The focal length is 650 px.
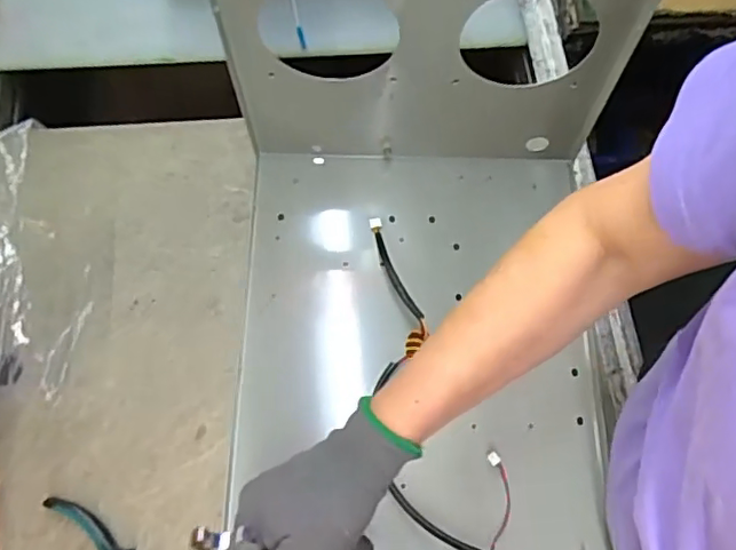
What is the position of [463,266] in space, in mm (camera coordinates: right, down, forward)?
(96, -7, 637)

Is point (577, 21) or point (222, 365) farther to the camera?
point (577, 21)

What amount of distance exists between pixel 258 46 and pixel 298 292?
0.727 ft

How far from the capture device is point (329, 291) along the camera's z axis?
635 millimetres

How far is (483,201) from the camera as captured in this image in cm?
65.7

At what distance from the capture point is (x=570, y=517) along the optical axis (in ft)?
1.77

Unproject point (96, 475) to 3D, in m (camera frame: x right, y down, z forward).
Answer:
(-0.230, 0.173, 0.571)

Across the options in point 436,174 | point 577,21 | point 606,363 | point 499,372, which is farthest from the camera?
point 577,21

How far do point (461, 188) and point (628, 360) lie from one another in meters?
0.24

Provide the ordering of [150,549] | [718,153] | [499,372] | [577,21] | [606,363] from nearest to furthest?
[718,153], [499,372], [150,549], [606,363], [577,21]

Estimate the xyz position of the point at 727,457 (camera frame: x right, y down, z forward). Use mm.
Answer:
(161, 82, 274)

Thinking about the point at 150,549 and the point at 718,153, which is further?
the point at 150,549

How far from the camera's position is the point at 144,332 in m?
0.62

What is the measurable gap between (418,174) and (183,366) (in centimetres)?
29.6

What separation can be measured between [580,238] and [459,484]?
264mm

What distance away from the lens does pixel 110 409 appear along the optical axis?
23.48 inches

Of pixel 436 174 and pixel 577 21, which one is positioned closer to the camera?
pixel 436 174

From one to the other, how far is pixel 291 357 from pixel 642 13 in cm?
41.4

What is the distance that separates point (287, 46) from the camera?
0.77m

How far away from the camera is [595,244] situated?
36.8 centimetres

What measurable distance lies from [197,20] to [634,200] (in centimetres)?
56.0

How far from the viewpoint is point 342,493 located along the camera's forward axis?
37.3 cm

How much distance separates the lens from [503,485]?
1.778 feet
